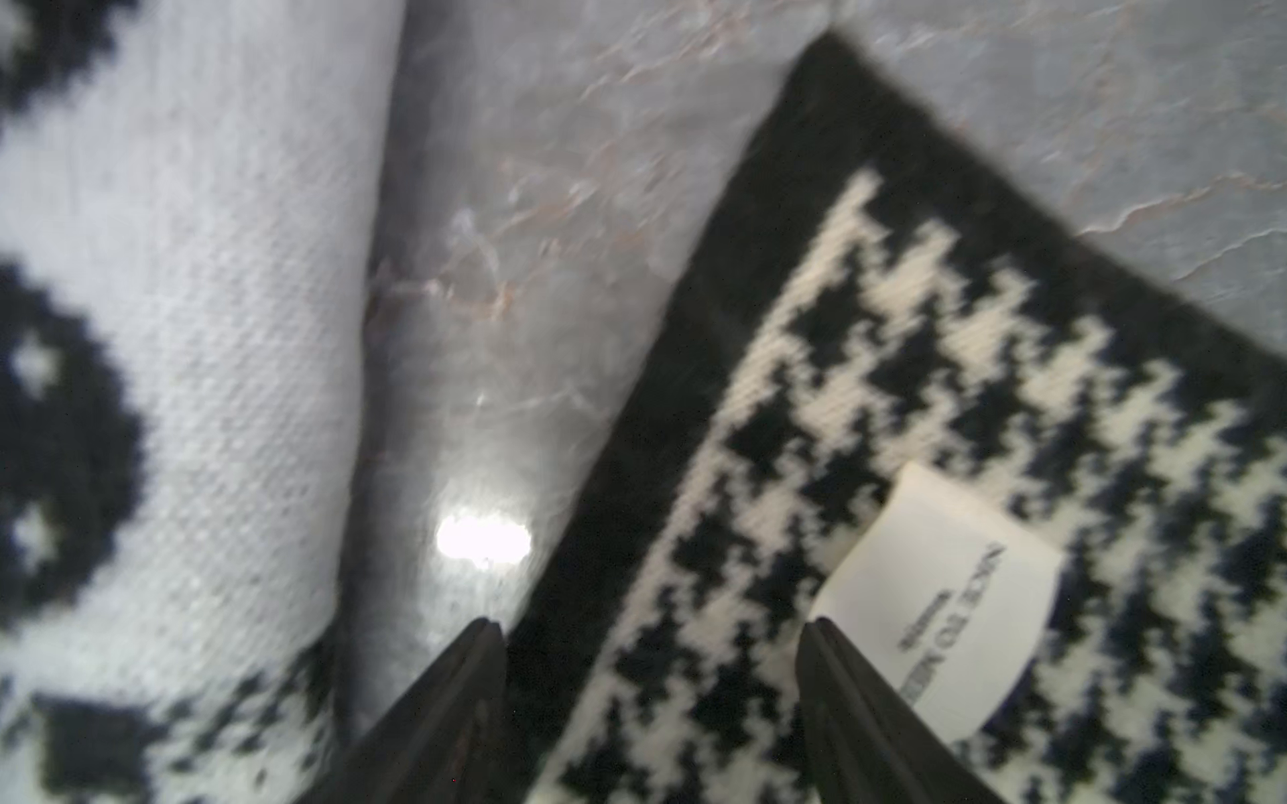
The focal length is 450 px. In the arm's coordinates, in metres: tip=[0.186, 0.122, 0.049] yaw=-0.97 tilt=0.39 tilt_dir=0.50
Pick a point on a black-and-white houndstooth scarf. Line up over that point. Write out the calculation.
Black-and-white houndstooth scarf: at (869, 390)
Going straight down, the gripper lands at: (639, 574)
Offset right in the image ≈ 0.066 m
Offset up in the image ≈ 0.050 m
Image right, in the arm's axes = (cos(yaw), sin(yaw)) = (cos(-0.97), sin(-0.97)) = (0.565, -0.825)
Image up, in the arm's axes = (-sin(yaw), cos(yaw)) = (0.825, 0.565)
Move = offset right · image right + offset up · image up = 0.066 · (0.565, -0.825) + 0.050 · (0.825, 0.565) = (0.079, -0.026) m
Goal = tip + move = (0.186, 0.122) + (0.079, -0.026) = (0.265, 0.096) m
Distance to move = √(0.079² + (-0.026)²) = 0.083 m
Already lined up (within 0.02 m)? 0.083 ≥ 0.02, so no
